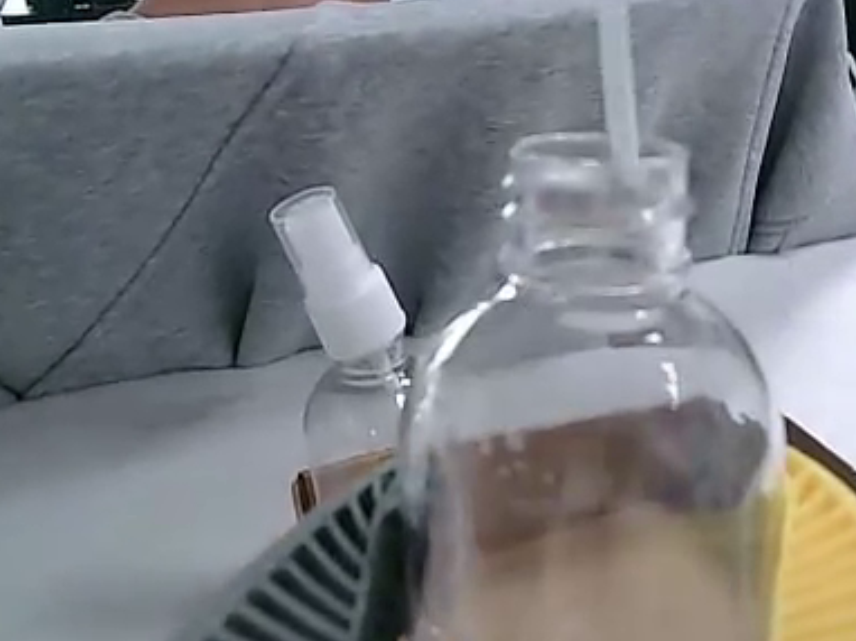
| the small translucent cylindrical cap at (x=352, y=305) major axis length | 4.6 cm. |
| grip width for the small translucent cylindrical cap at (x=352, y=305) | 1.8 cm. |
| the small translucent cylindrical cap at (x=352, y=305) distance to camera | 26.2 cm. |
